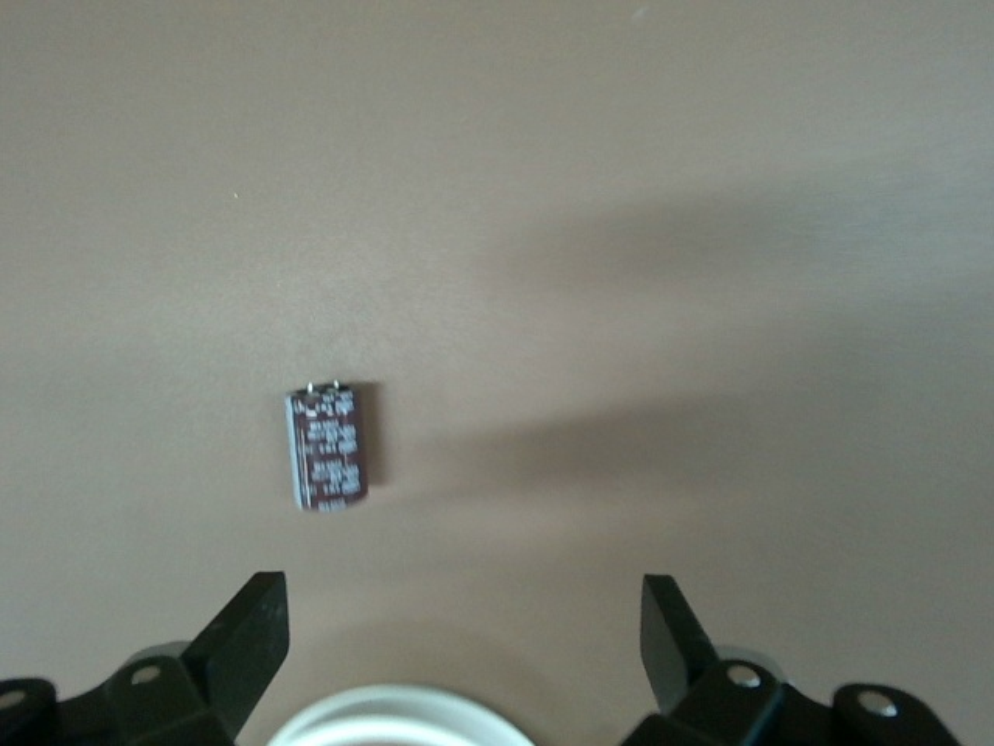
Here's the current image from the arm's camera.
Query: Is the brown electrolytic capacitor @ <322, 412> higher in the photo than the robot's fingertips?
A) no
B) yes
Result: B
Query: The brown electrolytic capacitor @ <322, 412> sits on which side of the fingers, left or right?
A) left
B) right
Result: A
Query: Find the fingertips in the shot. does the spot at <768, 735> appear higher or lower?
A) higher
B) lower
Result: B
